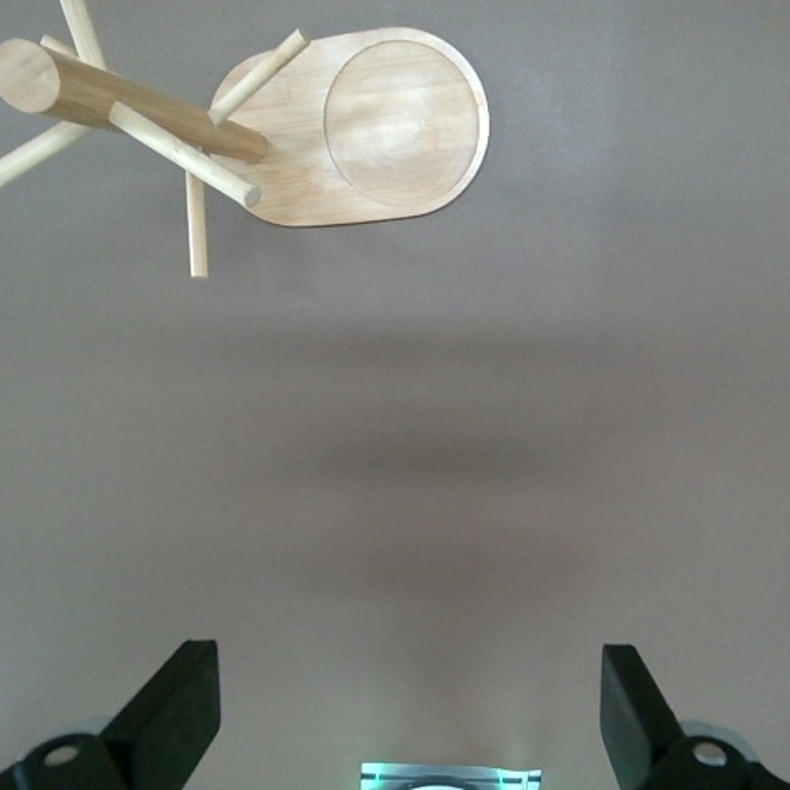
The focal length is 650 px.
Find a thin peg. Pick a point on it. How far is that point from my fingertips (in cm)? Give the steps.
Where the fingertips would meet: pixel (413, 652), depth ≈ 16.4 cm
Thin peg: pixel (291, 49), depth ≈ 36.3 cm
Forward = object depth - fingertip depth = 36.3 - 16.4 = 19.9 cm
Right of the fingertips ≈ -8.2 cm
Down from the fingertips ≈ -26.5 cm
Straight-line distance = √(forward² + right² + down²) = √(19.9² + (-8.2)² + (-26.5)²) = 34.1 cm
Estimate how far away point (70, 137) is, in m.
0.290
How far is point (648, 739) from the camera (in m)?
0.114
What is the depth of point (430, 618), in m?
0.647
